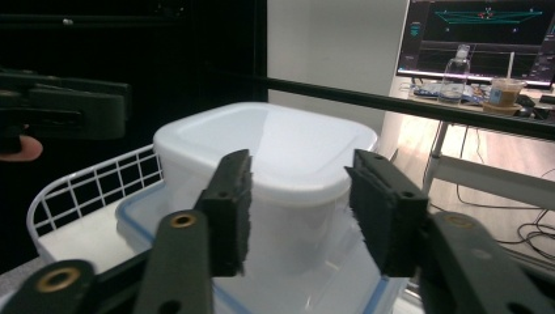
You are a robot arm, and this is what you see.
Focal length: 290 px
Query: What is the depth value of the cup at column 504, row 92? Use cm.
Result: Approximately 93.3 cm.
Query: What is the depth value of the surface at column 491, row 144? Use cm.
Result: Approximately 251.0 cm.
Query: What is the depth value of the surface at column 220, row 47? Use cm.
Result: Approximately 140.2 cm.
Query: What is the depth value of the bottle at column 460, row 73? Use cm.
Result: Approximately 99.2 cm.
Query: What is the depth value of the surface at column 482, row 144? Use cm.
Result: Approximately 249.8 cm.
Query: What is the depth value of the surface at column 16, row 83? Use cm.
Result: Approximately 16.7 cm.
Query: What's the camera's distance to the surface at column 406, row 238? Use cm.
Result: Approximately 7.5 cm.
